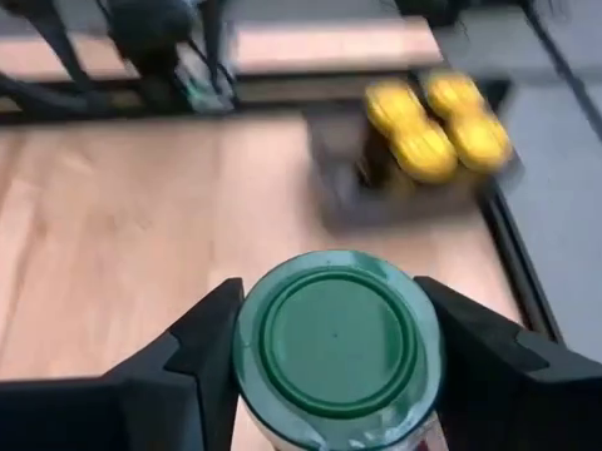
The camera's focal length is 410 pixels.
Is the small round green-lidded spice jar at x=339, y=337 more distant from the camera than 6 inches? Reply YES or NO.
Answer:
NO
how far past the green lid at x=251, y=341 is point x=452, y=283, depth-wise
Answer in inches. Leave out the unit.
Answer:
12.8
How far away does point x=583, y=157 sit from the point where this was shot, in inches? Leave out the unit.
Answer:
66.1
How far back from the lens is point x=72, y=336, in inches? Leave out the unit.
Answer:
14.6
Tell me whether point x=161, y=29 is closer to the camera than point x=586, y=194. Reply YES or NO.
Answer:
YES
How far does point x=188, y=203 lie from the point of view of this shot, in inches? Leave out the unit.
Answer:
17.9
